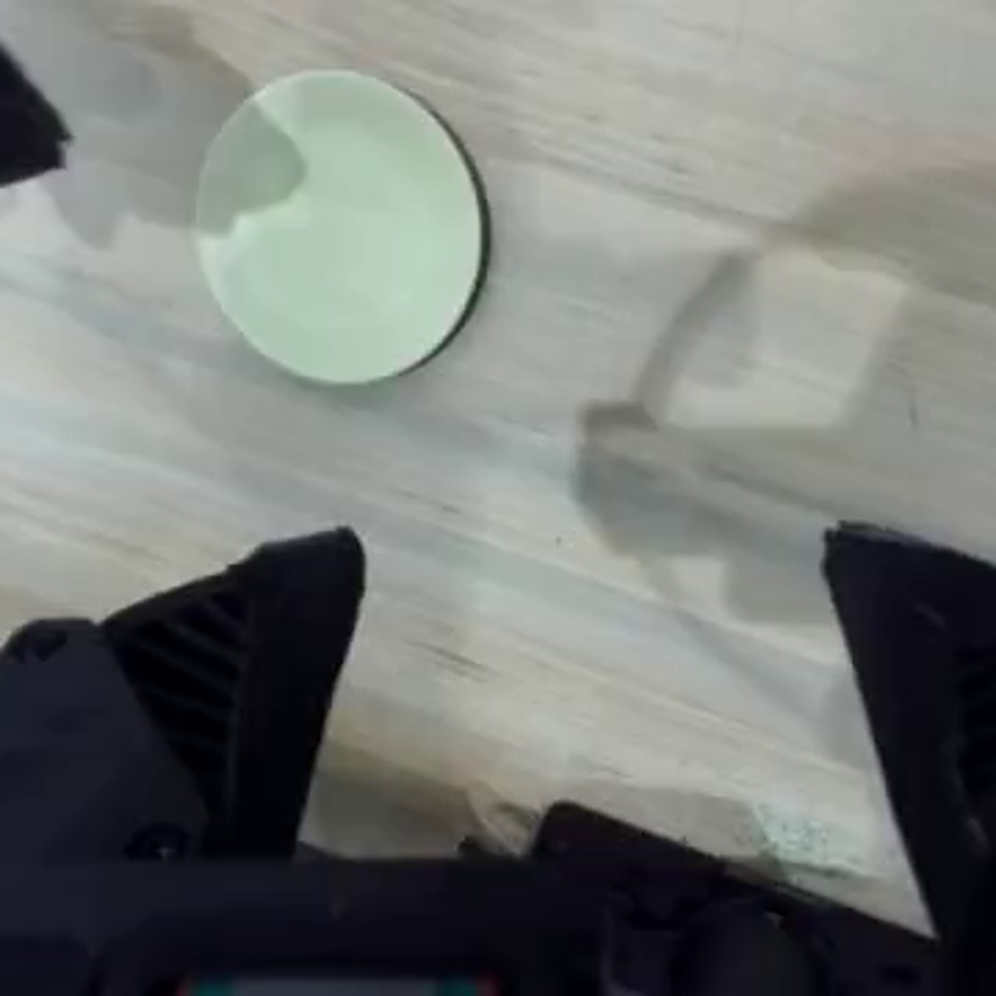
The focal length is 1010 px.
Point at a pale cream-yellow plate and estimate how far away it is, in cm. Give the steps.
Pixel: (347, 222)
Opposite edges: (341, 70), (341, 383)
Span in pixels = 383 - 70 = 313 px
True span ≈ 11.6 cm
Distance = focal length · true span / span in pixels = 1010 · 11.6 / 313 = 37.4 cm
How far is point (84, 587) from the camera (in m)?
0.452
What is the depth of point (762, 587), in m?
0.390
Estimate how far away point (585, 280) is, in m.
0.376
